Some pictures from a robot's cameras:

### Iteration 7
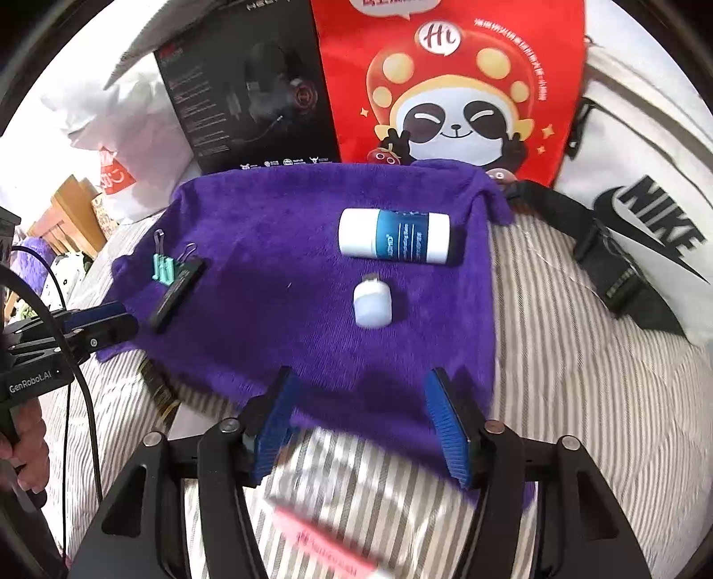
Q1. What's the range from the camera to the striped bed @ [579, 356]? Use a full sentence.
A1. The striped bed @ [579, 356] sits 14.5cm from the camera.

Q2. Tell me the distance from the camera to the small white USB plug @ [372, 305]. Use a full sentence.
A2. The estimated depth of the small white USB plug @ [372, 305] from the camera is 15.9cm.

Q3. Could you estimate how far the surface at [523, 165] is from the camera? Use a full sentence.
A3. The surface at [523, 165] sits 20.7cm from the camera.

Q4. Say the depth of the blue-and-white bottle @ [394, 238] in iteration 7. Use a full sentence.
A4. The camera sees the blue-and-white bottle @ [394, 238] in iteration 7 at a depth of 17.5cm.

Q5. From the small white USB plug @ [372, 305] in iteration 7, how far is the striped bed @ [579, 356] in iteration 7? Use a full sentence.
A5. Measured in 3D, the distance from the small white USB plug @ [372, 305] in iteration 7 to the striped bed @ [579, 356] in iteration 7 is 15.1cm.


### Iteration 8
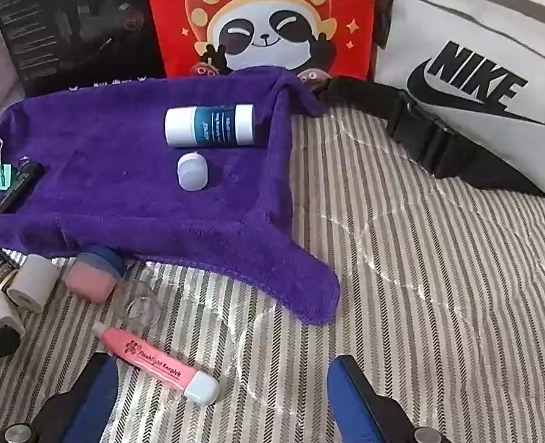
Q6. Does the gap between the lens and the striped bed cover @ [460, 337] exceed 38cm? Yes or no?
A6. No

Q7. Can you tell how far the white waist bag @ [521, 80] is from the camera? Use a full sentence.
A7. From the lens, the white waist bag @ [521, 80] is about 25.1cm away.

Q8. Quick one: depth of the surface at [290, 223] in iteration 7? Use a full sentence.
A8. The distance between the camera and the surface at [290, 223] in iteration 7 comes out to 23.8cm.

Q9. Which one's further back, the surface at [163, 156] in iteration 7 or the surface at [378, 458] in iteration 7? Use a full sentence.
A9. Of the surface at [163, 156] in iteration 7 and the surface at [378, 458] in iteration 7, the one sitting further away is the surface at [163, 156] in iteration 7.

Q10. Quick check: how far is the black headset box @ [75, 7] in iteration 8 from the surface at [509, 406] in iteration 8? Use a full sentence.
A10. Measured in 3D, the distance from the black headset box @ [75, 7] in iteration 8 to the surface at [509, 406] in iteration 8 is 52.7cm.

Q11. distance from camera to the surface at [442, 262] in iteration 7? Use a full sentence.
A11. The scene depth at the surface at [442, 262] in iteration 7 is 18.0cm.

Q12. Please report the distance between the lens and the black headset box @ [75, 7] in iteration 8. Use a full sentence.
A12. The depth of the black headset box @ [75, 7] in iteration 8 is 33.5cm.

